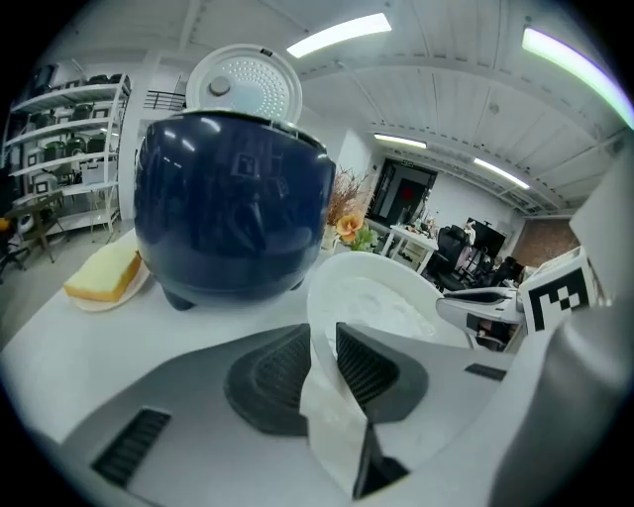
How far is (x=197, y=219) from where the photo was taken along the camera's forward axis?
0.089m

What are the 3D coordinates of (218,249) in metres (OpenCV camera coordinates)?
(-0.082, -0.002, 0.107)

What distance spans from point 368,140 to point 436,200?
259.4 cm

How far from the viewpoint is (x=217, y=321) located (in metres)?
0.161

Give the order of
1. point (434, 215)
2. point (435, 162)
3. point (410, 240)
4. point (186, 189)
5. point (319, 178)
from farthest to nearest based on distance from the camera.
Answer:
point (434, 215) > point (435, 162) > point (410, 240) > point (319, 178) > point (186, 189)

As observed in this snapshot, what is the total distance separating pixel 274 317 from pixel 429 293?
216 millimetres

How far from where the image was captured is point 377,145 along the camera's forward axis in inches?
144.32

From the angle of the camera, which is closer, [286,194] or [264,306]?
[286,194]

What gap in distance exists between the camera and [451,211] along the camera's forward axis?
3.393m

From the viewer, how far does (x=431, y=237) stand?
2252 millimetres

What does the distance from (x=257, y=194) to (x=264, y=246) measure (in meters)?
0.047

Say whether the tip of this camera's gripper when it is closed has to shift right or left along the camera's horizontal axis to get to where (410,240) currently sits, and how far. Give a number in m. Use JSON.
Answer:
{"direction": "right", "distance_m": 1.035}

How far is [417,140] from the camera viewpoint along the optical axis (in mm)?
2212

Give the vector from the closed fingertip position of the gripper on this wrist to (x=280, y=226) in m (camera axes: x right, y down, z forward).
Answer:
(-0.044, -0.077, 0.023)

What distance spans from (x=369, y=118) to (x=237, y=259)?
4160 mm

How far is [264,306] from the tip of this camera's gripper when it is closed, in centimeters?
13.9

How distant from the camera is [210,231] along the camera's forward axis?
3.84 inches

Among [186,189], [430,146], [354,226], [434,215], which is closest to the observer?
[186,189]

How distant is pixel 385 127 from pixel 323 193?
414.1 cm

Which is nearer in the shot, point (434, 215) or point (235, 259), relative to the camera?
point (235, 259)

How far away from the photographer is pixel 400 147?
326.7 centimetres

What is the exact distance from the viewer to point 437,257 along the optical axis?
5.170ft

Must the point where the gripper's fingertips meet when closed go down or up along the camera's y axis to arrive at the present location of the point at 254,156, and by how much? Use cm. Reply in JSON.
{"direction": "up", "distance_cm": 12.2}

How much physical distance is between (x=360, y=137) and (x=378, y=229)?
9.486 feet

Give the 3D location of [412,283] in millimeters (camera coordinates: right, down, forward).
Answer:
(120, 42, 174)

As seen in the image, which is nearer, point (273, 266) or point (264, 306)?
point (273, 266)

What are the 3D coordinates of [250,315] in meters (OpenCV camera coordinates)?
(-0.097, 0.089, 0.188)
